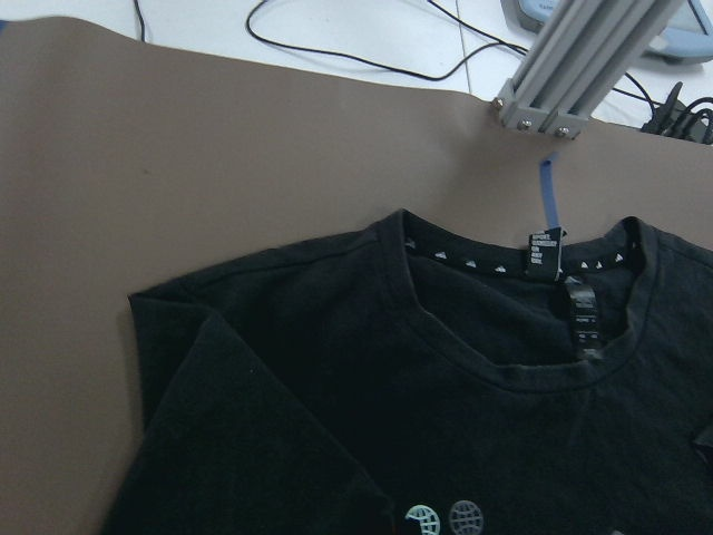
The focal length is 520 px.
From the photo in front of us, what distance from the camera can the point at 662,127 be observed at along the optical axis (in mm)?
540

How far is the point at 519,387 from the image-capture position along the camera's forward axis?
0.29m

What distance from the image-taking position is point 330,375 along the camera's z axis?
10.70 inches

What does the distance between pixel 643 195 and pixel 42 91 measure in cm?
42.6

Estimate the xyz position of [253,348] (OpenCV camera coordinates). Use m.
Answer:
(-0.053, 0.040, 0.266)

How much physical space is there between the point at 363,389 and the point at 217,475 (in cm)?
8.2

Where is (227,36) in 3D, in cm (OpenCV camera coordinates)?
(-13.4, -24.2, 53.5)

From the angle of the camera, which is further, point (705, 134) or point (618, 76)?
point (705, 134)

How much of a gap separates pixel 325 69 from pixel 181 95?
0.788 ft

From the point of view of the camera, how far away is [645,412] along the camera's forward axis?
1.003ft

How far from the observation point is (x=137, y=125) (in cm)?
32.4

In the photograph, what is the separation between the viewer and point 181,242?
0.29 m

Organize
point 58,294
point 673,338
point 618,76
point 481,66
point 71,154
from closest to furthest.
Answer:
1. point 58,294
2. point 71,154
3. point 673,338
4. point 618,76
5. point 481,66

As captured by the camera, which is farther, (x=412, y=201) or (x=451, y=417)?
(x=412, y=201)

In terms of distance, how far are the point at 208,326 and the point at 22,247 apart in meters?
0.11

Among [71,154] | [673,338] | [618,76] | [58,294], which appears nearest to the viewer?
[58,294]

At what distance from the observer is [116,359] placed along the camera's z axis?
25.5 cm

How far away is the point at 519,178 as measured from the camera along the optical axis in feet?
1.24

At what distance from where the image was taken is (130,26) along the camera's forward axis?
0.51 m

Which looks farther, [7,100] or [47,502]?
[7,100]

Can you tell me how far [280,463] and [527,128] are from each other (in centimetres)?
30.4

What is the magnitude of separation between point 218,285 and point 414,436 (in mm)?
129

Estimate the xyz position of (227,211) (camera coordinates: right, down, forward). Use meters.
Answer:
(-0.077, -0.035, 0.310)
